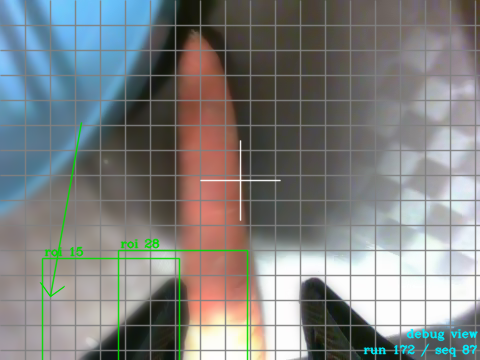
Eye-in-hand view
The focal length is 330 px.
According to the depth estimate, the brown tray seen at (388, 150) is 0.12m from the camera.
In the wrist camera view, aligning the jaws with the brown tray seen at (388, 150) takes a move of 0.05m right and 0.03m up.
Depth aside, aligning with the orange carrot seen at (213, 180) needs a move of 0.01m left and 0.03m up.
